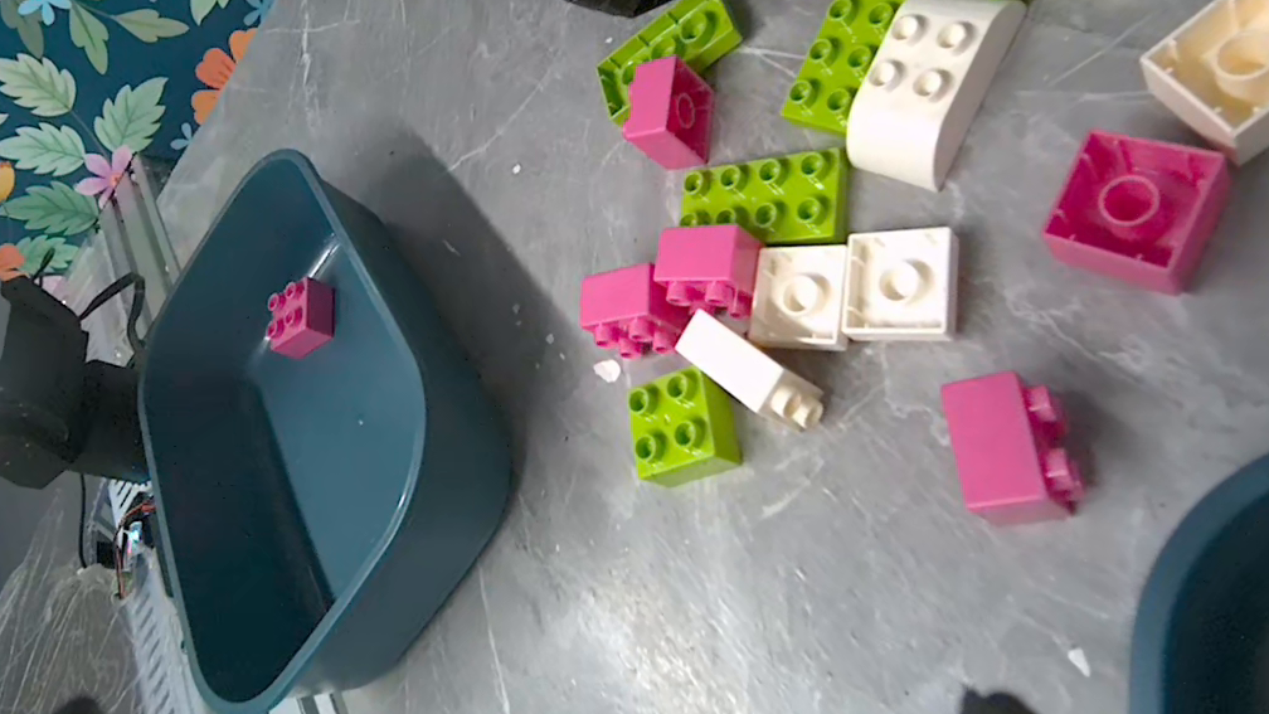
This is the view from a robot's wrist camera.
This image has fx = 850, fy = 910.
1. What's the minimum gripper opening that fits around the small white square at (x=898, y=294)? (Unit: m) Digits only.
0.033
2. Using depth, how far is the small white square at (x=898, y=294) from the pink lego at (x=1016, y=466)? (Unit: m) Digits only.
0.069
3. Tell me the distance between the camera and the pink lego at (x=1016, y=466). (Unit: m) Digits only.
0.212
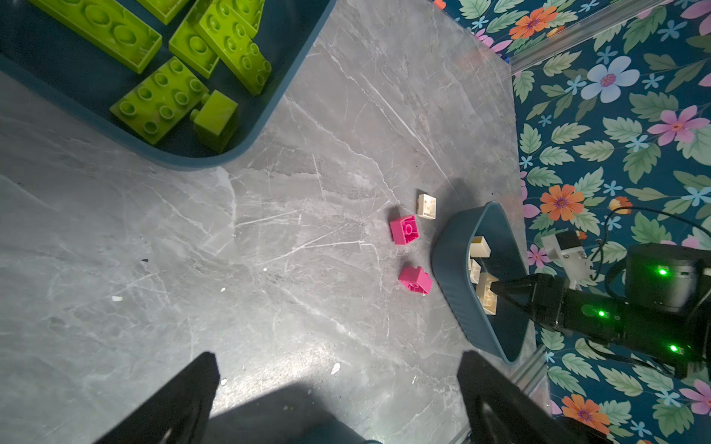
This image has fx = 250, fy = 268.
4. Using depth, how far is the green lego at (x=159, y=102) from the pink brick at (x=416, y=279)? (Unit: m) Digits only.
0.318
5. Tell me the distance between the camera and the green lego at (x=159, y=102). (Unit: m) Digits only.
0.188
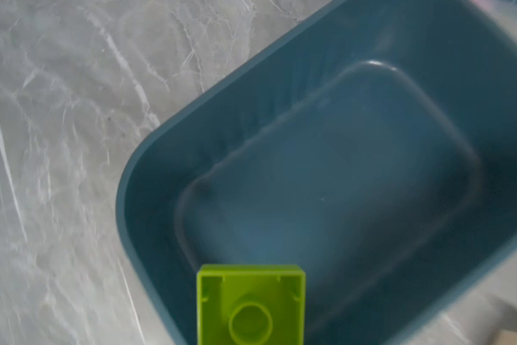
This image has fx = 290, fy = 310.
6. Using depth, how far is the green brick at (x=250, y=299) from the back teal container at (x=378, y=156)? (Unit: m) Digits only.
0.178
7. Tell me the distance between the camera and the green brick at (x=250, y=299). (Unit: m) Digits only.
0.082
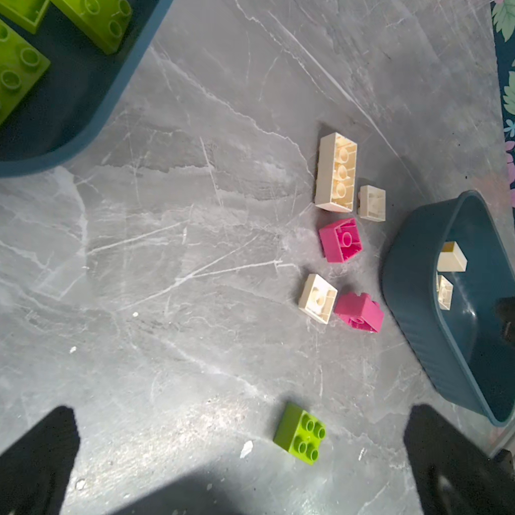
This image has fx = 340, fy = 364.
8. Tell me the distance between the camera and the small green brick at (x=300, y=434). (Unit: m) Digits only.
0.273
